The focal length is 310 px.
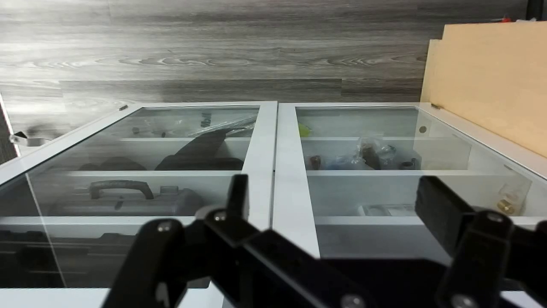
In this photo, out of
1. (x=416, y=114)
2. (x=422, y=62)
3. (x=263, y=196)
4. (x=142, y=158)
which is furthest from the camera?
(x=422, y=62)

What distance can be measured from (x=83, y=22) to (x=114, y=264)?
46.32 inches

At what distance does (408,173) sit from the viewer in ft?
2.558

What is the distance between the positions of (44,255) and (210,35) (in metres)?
1.036

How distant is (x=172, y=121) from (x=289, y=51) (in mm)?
575

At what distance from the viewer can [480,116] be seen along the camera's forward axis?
97.2cm

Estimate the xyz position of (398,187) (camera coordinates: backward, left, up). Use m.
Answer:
(-0.771, -0.303, -0.079)

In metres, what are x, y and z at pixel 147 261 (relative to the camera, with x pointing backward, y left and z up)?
(-0.090, 0.037, -0.031)

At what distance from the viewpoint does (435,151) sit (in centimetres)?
100.6

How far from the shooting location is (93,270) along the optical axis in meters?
0.557

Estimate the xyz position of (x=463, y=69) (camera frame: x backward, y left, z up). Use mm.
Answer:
(-1062, -639, 288)

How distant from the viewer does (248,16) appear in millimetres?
1290

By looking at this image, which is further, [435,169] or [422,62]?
[422,62]

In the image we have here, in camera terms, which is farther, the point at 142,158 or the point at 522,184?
the point at 142,158

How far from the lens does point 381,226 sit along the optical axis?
565mm

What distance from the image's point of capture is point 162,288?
0.269 feet

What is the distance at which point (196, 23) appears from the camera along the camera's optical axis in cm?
130.3

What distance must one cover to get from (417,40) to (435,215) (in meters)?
1.381

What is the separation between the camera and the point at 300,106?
4.202 feet

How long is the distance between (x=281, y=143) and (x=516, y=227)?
707 millimetres

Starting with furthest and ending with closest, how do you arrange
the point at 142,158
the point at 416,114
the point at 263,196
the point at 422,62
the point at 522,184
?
the point at 422,62 → the point at 416,114 → the point at 142,158 → the point at 522,184 → the point at 263,196

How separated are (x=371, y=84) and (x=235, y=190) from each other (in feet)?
4.497

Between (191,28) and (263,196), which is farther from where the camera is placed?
(191,28)
